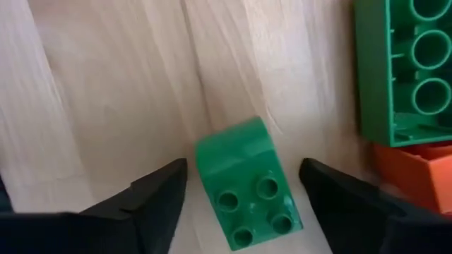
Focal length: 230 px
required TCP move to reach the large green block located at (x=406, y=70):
56 millimeters to the right, 46 millimeters up and 10 millimeters back
